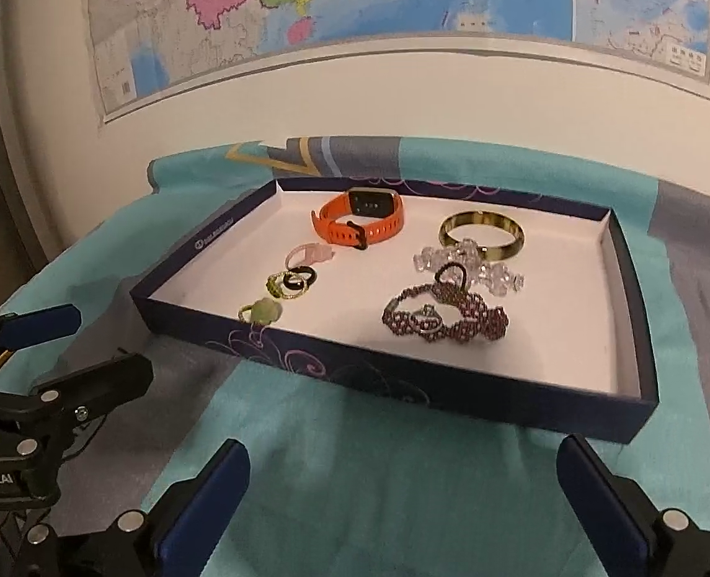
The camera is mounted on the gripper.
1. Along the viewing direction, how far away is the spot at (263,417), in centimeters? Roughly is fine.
Around 17 cm
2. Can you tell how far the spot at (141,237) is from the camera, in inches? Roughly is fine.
Around 15 in
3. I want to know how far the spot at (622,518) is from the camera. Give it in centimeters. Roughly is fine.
Around 5 cm
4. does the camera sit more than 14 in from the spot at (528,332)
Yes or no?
No
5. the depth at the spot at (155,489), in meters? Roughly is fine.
Around 0.14 m
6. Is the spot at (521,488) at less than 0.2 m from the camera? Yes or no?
Yes
